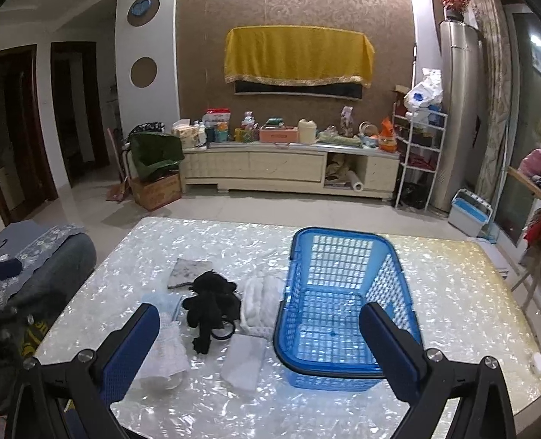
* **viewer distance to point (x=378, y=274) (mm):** 398
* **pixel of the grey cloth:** (x=188, y=271)
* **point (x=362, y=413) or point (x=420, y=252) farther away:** point (x=420, y=252)
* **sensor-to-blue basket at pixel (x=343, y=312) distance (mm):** 407
